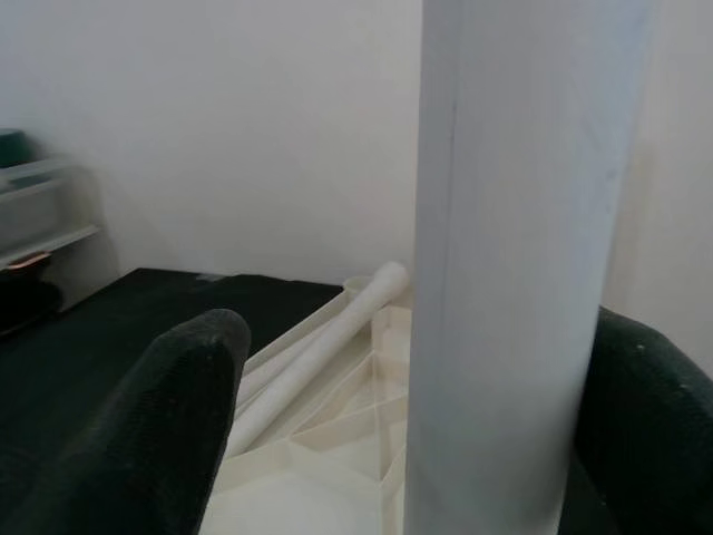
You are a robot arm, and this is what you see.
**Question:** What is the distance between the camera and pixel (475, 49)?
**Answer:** 0.060 metres

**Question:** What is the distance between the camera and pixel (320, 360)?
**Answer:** 0.560 metres

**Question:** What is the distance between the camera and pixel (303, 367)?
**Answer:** 0.543 metres

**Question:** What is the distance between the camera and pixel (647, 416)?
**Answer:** 0.067 metres

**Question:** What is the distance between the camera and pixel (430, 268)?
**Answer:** 0.073 metres

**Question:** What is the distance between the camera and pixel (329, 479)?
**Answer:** 0.420 metres

